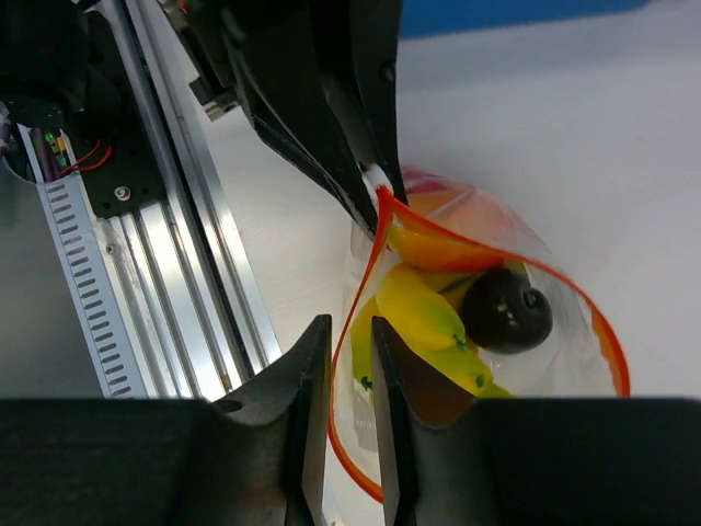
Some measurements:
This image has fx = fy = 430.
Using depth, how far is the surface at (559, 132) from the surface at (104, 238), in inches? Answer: 17.7 in.
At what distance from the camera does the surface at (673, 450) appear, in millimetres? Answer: 32 mm.
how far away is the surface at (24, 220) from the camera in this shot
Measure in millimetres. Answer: 418 mm.
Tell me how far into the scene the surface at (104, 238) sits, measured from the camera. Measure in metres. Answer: 0.411 m.
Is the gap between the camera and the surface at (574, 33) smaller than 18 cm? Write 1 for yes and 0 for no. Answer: 0
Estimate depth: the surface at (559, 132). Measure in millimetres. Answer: 409 mm.
